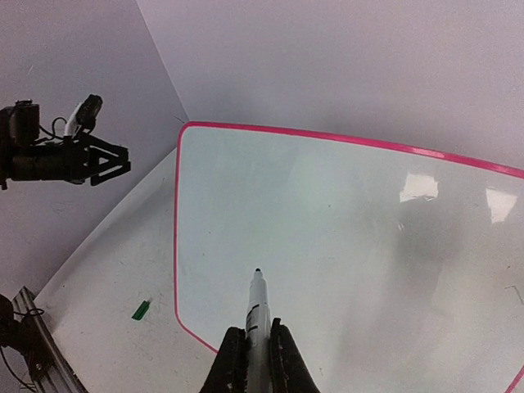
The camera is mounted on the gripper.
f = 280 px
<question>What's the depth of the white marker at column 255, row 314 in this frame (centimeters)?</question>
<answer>9.7 centimeters, roughly.</answer>
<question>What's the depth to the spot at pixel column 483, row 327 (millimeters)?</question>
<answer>That's 155 millimeters.</answer>
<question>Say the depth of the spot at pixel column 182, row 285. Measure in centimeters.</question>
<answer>Looks like 37.2 centimeters.</answer>
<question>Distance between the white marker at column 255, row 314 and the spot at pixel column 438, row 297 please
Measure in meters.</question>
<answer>Somewhere around 0.168 meters.</answer>
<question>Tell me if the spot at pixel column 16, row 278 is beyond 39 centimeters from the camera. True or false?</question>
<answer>True</answer>
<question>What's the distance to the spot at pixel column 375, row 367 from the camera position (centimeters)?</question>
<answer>Roughly 21.4 centimeters.</answer>
